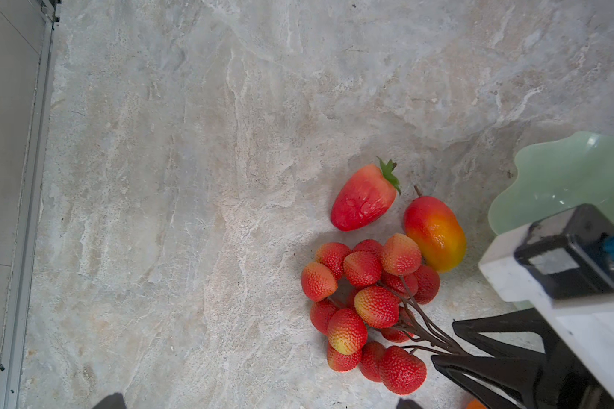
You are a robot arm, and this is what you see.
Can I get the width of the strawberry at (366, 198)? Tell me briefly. The strawberry at (366, 198) is roughly 52 mm across.
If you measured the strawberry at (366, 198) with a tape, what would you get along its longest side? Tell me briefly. Along its longest axis, the strawberry at (366, 198) measures 88 mm.
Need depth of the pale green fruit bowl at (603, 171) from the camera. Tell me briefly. Measured from the camera, the pale green fruit bowl at (603, 171) is 337 mm away.
